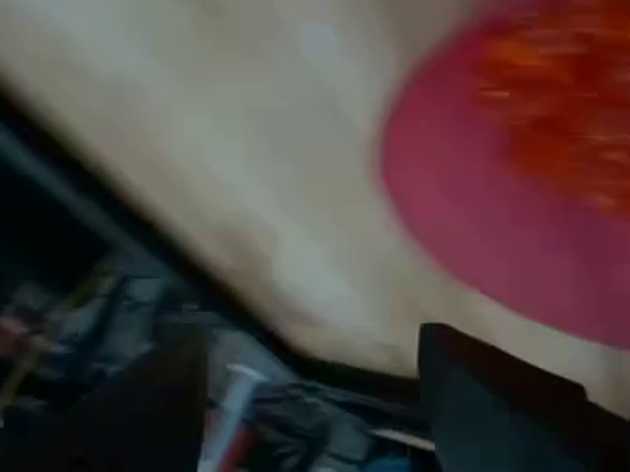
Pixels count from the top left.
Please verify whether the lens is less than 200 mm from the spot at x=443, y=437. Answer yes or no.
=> Yes
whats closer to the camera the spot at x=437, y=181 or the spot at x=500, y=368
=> The spot at x=500, y=368
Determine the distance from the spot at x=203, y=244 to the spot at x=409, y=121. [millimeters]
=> 237 mm
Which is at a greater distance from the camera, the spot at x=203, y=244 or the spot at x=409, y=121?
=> The spot at x=203, y=244
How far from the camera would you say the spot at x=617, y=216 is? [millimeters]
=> 153 mm
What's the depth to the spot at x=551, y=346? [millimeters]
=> 289 mm
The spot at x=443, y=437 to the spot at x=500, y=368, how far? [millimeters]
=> 19 mm
